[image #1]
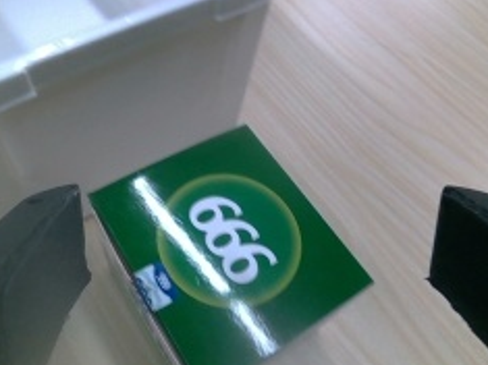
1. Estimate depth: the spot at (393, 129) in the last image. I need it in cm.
29.8 cm.
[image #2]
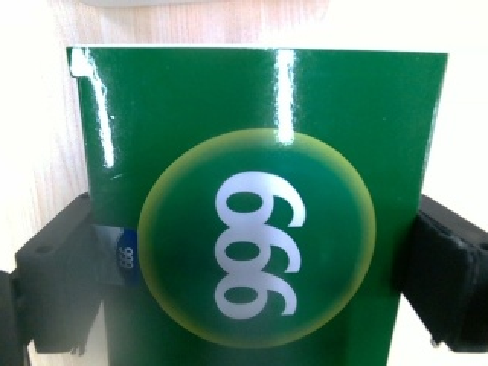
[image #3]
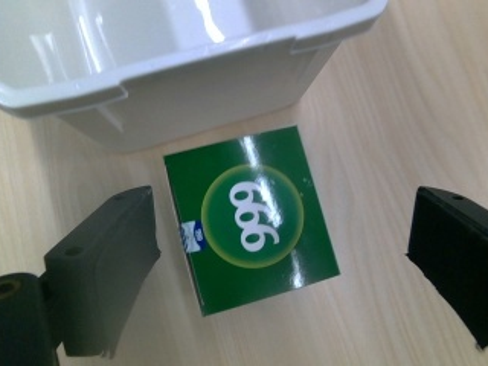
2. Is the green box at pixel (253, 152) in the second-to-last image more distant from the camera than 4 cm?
Yes.
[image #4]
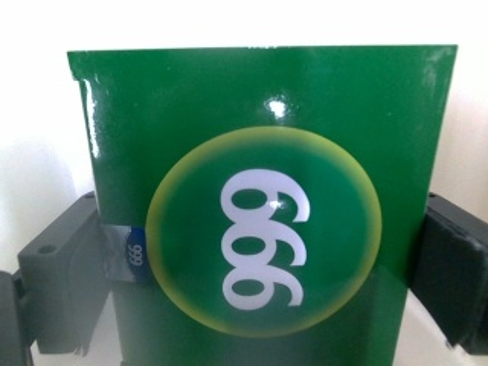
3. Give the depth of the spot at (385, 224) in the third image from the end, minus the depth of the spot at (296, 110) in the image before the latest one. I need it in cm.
-17.4 cm.
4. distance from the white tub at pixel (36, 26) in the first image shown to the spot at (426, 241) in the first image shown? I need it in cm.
28.8 cm.
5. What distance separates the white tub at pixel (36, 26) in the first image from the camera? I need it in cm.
30.5 cm.
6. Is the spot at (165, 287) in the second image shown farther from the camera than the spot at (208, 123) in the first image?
No.
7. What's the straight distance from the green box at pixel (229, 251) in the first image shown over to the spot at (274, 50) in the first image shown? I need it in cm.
19.9 cm.
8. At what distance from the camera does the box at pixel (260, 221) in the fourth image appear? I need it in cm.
7.6 cm.
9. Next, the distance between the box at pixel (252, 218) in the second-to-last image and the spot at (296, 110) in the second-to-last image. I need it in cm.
11.7 cm.
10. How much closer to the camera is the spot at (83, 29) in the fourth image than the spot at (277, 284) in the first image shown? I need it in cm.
2.7 cm.
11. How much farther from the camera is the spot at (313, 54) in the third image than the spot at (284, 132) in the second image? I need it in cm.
8.7 cm.
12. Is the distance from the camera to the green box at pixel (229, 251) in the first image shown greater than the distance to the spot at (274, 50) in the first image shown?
No.
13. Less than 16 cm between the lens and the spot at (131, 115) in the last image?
Yes.
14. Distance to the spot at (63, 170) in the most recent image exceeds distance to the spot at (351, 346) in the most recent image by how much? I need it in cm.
6.6 cm.
